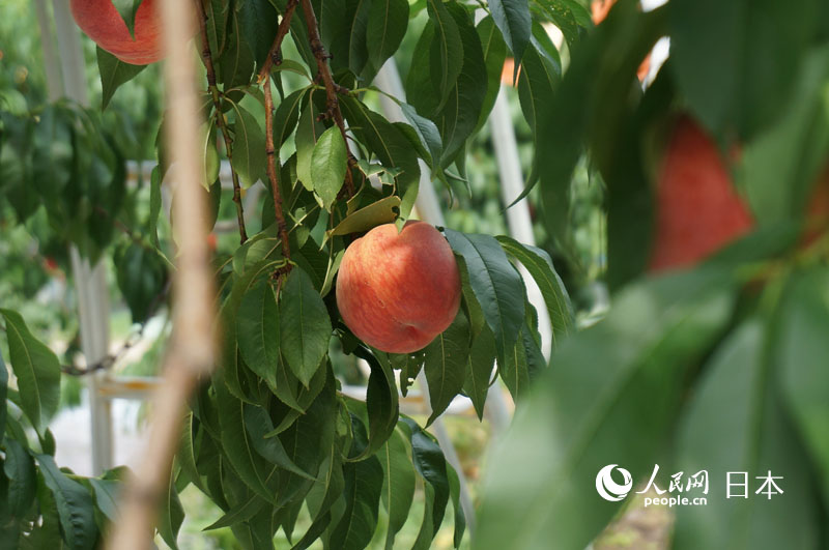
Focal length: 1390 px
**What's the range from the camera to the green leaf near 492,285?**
around 107.7 cm

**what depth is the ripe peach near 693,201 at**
around 65.2 cm

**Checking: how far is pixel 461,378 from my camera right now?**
around 117.4 cm

